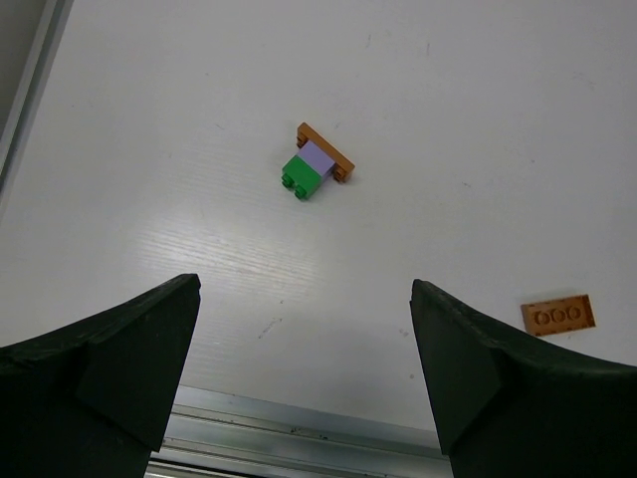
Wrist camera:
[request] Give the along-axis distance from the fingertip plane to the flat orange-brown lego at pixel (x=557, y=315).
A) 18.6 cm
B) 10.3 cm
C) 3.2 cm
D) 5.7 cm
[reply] B) 10.3 cm
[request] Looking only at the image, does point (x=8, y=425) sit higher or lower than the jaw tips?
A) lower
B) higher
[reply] A) lower
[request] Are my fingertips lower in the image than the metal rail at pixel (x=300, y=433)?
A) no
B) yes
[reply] A) no
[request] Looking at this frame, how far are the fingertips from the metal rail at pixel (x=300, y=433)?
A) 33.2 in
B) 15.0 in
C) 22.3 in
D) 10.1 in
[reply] D) 10.1 in
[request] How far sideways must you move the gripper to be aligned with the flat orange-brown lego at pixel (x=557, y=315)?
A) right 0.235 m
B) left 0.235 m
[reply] A) right 0.235 m
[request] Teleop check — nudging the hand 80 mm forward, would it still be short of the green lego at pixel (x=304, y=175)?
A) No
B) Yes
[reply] B) Yes
